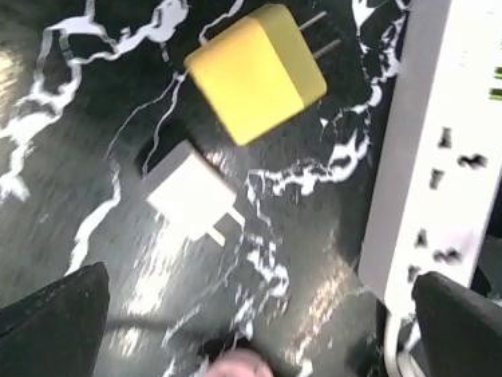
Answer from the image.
(1) Sighting down the gripper, is the yellow plug at pixel (256,73) within 2 centimetres of that line?
Solution: Yes.
(2) Find the depth of the white plug at pixel (184,188).
Solution: 21.4 centimetres.
(3) you're the gripper. is the white socket strip at pixel (475,27) less than 20 centimetres from your fingertips?
Solution: Yes.
(4) The yellow plug at pixel (256,73) — how far ahead of the fingertips along the approach axis?
Solution: 8.9 centimetres.
(5) Looking at this frame, should the TCP go left to align with the white plug at pixel (184,188)?
Solution: Yes.
